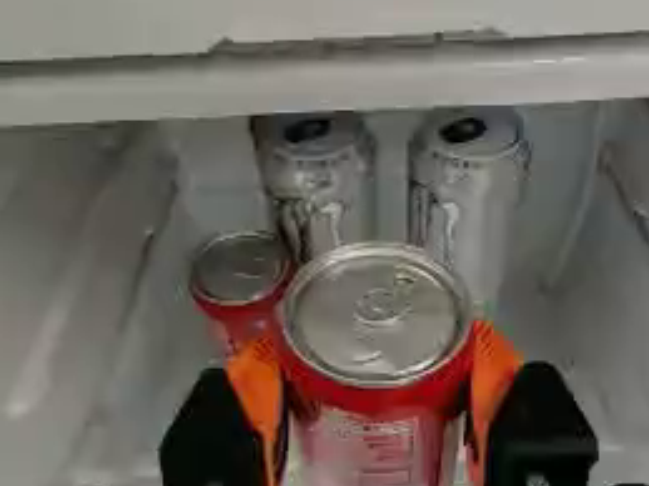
Which is farther out, point x=189, y=101 or point x=98, y=344?
Answer: point x=98, y=344
Which is farther out, point x=63, y=356 or point x=236, y=447?
Answer: point x=63, y=356
Is point x=249, y=482 set back farther from the camera than point x=442, y=404?
Answer: no
So how far away from us is point x=560, y=6 in this picture? In inches, please.
Answer: 6.1in
